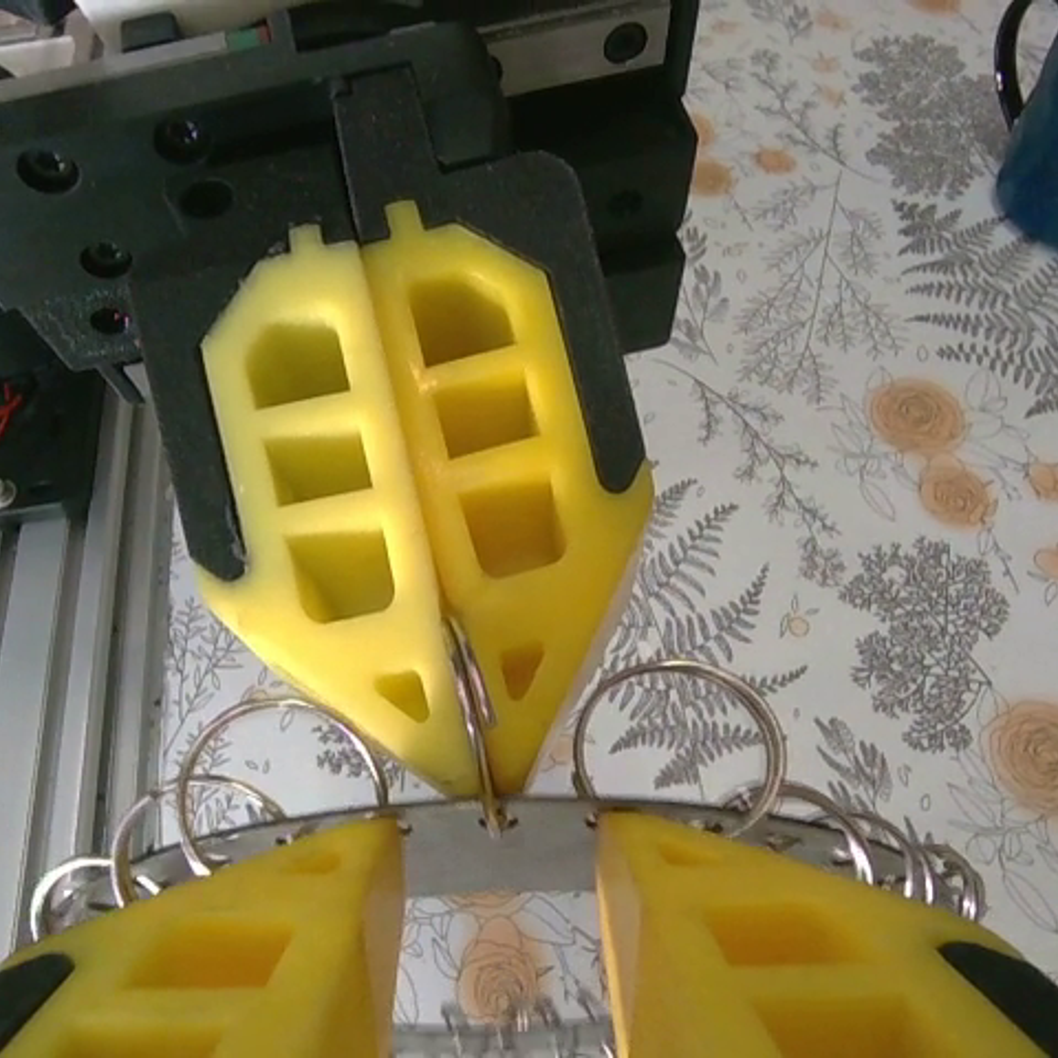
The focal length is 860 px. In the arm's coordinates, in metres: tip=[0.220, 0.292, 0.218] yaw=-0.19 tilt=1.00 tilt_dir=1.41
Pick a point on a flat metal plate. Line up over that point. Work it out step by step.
Flat metal plate: at (497, 834)
Where the gripper would land: (529, 991)
Error right in the picture ≈ -0.001 m
Error up in the picture ≈ 0.004 m
Picture right, in the arm's axes = (cos(yaw), sin(yaw)) = (cos(-0.19), sin(-0.19)) = (0.982, -0.189)
Picture up, in the arm's axes = (-sin(yaw), cos(yaw)) = (0.189, 0.982)
Move = error right × picture right + error up × picture up = -0.001 × (0.982, -0.189) + 0.004 × (0.189, 0.982) = (0.000, 0.004) m
Target = tip + move = (0.220, 0.292) + (0.000, 0.004) = (0.220, 0.296) m
Length of the move = √(0.000² + 0.004²) = 0.004 m
Already lined up (within 0.02 m)? 0.004 < 0.02, so yes
